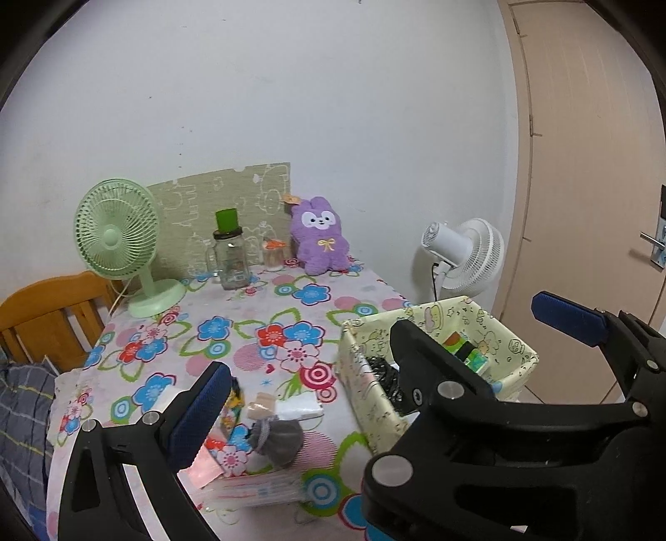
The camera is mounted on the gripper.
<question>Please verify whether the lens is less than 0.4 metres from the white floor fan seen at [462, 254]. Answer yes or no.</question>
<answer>no</answer>
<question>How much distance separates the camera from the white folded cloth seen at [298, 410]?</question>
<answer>0.28 metres</answer>
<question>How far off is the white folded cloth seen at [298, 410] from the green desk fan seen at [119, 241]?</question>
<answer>0.45 metres</answer>
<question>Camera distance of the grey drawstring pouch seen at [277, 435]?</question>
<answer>0.23 metres</answer>
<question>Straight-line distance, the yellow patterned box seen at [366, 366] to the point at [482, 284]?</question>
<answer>0.65 metres</answer>
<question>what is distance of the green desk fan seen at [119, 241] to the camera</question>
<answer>0.36 metres</answer>
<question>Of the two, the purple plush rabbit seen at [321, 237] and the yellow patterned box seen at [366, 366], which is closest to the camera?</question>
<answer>the yellow patterned box</answer>
